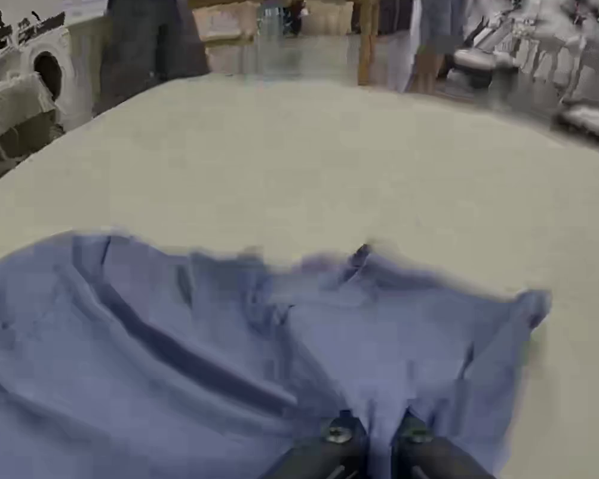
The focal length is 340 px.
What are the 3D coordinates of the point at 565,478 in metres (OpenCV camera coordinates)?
(0.138, 0.132, 0.112)

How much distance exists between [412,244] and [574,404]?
179 mm

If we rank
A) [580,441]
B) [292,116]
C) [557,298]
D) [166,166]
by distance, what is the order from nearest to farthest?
[580,441], [557,298], [166,166], [292,116]

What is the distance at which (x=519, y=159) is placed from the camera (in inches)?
18.18

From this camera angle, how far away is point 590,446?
121mm

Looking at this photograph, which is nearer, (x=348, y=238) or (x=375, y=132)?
(x=348, y=238)

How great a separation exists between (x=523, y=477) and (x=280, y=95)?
706 mm

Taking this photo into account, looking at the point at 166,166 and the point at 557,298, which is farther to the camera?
the point at 166,166

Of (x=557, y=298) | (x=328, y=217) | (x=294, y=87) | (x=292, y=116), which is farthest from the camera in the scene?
(x=294, y=87)

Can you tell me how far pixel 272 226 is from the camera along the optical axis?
11.72 inches

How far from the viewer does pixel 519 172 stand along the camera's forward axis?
41.3 cm

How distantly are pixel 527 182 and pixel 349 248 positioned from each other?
1.007 feet

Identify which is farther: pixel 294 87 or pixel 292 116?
pixel 294 87

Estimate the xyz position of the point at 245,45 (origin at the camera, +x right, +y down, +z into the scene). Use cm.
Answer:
(-48.9, -151.5, 242.8)

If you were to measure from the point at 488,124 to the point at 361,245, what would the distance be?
0.548m

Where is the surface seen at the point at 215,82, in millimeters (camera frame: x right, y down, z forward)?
(-226, -393, 798)

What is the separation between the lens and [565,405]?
0.481ft

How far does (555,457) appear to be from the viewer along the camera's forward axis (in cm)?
12.2

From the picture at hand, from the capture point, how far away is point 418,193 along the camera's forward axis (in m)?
0.346

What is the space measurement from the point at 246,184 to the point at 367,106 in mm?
387

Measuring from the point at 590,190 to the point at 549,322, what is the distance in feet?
1.196

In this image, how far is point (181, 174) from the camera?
386 mm

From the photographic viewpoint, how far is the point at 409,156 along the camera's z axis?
0.425m
